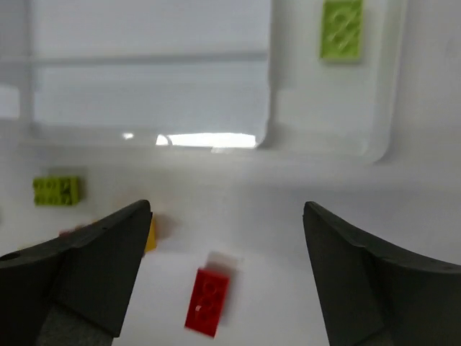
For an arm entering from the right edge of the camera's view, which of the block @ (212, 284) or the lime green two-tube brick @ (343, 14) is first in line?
The lime green two-tube brick
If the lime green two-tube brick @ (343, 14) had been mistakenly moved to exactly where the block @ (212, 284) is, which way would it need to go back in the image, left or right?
Right
